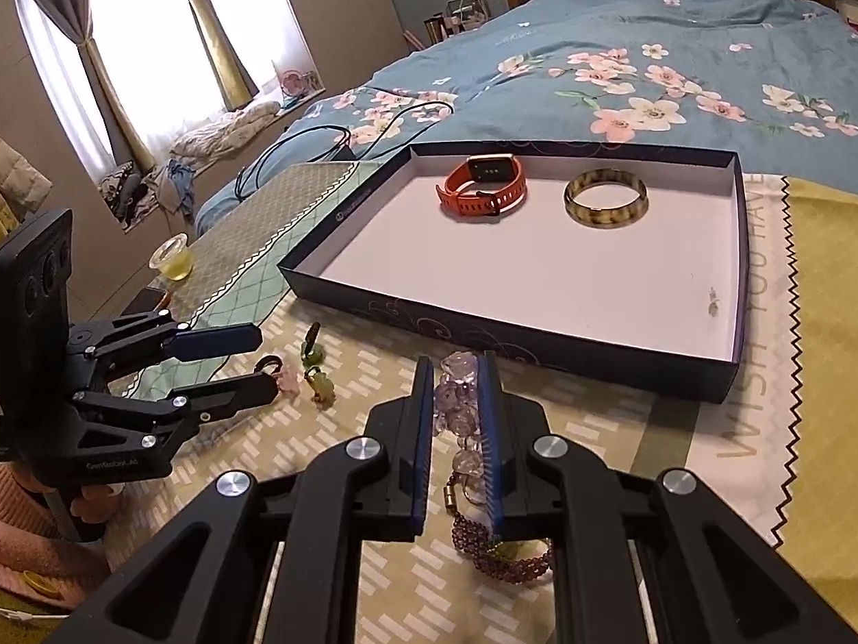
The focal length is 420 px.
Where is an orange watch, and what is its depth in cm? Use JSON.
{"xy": [485, 196], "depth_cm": 30.8}
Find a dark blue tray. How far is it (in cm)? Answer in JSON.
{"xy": [518, 331], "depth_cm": 19.3}
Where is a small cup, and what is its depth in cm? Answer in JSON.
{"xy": [173, 261], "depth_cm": 39.7}
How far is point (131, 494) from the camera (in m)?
0.195
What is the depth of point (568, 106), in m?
0.559
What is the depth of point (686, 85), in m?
0.613
